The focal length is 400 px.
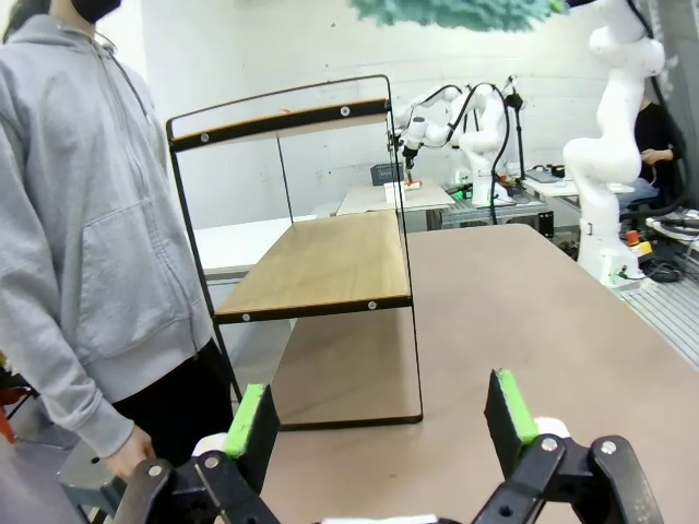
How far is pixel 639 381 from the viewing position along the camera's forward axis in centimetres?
39.7

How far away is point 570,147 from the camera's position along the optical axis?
930 millimetres

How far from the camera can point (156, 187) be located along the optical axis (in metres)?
0.562

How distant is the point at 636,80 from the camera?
729mm

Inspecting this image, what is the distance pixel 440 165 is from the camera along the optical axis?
11.090ft

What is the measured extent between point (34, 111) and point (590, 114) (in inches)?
170.21

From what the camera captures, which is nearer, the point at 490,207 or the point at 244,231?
the point at 244,231

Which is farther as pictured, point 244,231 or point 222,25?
point 222,25

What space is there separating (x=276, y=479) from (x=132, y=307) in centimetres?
30.6

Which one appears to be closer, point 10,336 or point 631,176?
point 10,336

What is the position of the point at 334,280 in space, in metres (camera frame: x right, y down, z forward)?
(-0.017, 0.013, 0.431)

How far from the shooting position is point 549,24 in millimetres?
3059

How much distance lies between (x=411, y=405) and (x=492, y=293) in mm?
340

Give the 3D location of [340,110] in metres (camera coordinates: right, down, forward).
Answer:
(-0.008, -0.128, 0.305)

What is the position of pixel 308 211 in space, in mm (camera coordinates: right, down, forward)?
(-398, -541, 3728)

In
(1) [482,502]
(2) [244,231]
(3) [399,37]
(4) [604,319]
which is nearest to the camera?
(1) [482,502]

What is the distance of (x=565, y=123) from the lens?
3.358 meters

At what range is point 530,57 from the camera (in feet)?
10.465

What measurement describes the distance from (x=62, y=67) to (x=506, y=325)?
29.53 inches

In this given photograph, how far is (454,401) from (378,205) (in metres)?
1.651

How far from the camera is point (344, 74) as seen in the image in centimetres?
333.7

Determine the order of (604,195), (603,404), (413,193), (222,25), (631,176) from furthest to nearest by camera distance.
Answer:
(222,25) > (413,193) > (604,195) > (631,176) > (603,404)

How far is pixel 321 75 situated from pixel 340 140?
636 millimetres
